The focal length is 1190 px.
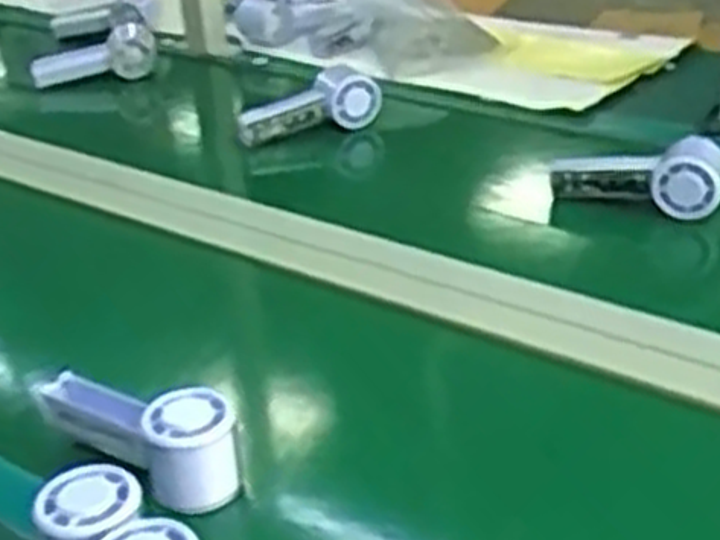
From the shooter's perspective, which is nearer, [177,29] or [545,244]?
[545,244]

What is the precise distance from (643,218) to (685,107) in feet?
0.944

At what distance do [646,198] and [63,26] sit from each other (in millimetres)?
1000

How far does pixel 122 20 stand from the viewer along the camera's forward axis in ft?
5.310

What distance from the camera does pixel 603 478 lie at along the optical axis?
1.660 m

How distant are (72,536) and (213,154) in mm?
1120

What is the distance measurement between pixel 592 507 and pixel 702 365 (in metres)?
0.825

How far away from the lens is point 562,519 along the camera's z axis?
5.576ft

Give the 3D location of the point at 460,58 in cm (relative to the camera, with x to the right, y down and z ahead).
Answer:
(12.3, -26.0, 145.7)

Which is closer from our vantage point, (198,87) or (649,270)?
(649,270)

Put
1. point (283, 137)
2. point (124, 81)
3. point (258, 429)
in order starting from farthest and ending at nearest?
point (258, 429), point (124, 81), point (283, 137)

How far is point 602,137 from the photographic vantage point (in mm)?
1299

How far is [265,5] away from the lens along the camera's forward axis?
5.169 feet

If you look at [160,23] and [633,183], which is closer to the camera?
[633,183]

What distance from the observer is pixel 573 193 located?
1.122m

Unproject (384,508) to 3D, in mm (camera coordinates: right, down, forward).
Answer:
(46, 451, 2247)

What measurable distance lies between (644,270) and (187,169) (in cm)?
81.7

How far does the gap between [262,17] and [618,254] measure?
26.36 inches

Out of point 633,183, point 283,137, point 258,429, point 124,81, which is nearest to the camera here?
point 633,183

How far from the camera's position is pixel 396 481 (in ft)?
7.581

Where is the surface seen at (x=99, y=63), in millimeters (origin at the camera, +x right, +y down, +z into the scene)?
(-332, -264, 1506)

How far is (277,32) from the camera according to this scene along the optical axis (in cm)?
159.5

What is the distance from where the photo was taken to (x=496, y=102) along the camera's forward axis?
1.334 metres
